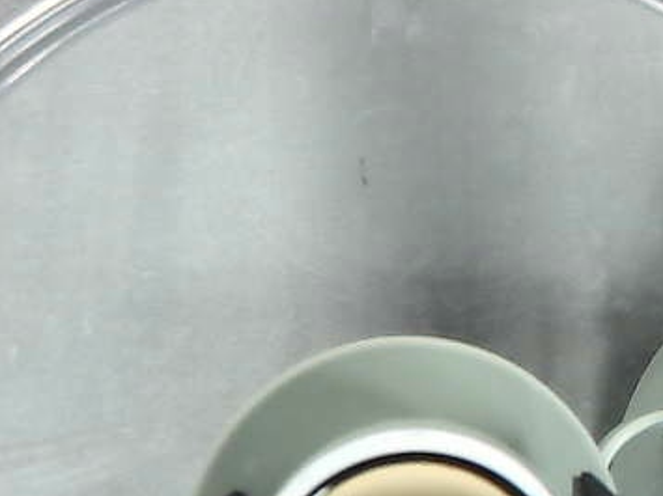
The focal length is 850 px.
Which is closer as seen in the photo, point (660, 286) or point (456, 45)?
point (660, 286)

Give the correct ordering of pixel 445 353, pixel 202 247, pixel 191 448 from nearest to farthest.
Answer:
pixel 445 353 < pixel 191 448 < pixel 202 247

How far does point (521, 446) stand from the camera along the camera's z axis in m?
0.113

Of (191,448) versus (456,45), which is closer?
(191,448)

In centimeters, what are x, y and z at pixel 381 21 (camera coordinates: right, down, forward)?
(2.8, -12.1, 46.4)

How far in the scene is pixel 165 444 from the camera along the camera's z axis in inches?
16.25

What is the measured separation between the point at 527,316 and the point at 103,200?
222 millimetres

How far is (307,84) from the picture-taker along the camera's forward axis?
1.498ft

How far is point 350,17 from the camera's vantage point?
0.466 metres

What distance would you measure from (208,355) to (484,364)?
0.314m

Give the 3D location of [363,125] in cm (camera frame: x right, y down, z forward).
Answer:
(1.7, -6.4, 44.8)

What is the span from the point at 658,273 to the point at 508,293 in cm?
7.7

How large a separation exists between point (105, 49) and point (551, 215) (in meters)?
0.249

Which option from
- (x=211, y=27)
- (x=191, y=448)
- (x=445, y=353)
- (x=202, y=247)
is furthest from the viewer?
(x=211, y=27)

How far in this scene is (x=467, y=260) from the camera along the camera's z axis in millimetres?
424

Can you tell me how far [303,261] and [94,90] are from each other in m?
0.143

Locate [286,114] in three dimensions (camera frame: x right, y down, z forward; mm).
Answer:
(-23, -69, 453)

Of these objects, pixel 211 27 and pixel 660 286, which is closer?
pixel 660 286

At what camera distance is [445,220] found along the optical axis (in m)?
0.431

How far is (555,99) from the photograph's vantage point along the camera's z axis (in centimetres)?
44.3

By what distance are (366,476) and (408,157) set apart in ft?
1.161

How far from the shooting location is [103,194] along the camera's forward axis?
0.449 m

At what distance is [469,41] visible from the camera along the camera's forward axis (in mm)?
456
